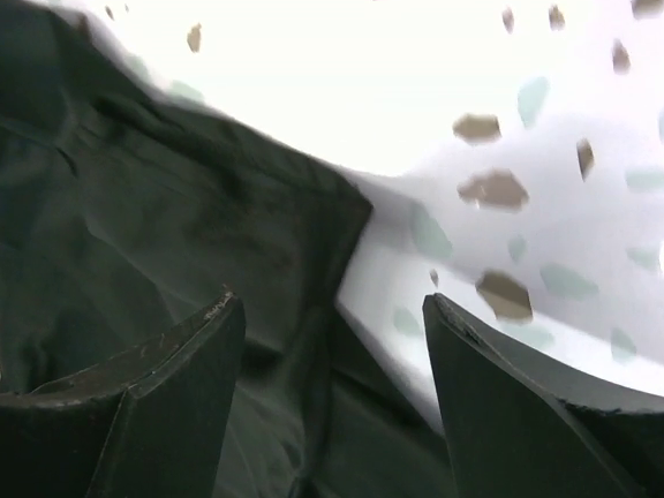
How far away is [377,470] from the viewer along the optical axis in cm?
20.5

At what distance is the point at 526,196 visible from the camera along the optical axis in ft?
0.453

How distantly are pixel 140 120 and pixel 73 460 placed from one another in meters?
0.157

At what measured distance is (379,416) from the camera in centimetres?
18.9

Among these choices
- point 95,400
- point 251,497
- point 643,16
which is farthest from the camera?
point 251,497

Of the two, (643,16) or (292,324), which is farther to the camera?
(292,324)

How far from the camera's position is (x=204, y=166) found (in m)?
0.182

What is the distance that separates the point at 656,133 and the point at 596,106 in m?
0.016

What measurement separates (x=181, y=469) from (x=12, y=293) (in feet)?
1.140

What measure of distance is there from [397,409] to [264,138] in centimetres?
12.3

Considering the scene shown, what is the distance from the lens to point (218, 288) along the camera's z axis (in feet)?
0.626

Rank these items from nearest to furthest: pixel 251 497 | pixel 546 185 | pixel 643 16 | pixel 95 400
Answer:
pixel 95 400 < pixel 643 16 < pixel 546 185 < pixel 251 497

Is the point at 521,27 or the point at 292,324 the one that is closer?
the point at 521,27

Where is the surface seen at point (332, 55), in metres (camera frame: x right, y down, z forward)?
(0.000, -0.065, 0.152)

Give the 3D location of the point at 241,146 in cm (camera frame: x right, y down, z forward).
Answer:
(-3.6, -4.1, 18.0)

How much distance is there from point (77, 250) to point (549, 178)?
273 mm

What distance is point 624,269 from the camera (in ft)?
0.434

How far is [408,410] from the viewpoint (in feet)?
0.625

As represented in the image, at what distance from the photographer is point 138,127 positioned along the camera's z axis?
185 millimetres

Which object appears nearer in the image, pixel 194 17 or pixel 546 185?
pixel 546 185

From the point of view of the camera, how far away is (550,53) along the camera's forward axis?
0.393 ft

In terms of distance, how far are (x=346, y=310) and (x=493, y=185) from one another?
0.274ft

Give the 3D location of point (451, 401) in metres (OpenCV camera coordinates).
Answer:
(0.031, 0.040, 0.117)
